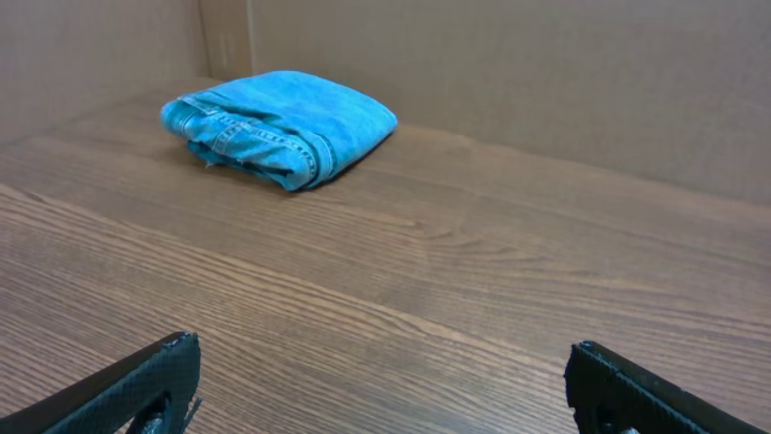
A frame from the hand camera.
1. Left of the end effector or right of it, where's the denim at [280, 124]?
From what I can see, left.
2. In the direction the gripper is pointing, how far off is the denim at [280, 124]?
Approximately 35.8 centimeters.
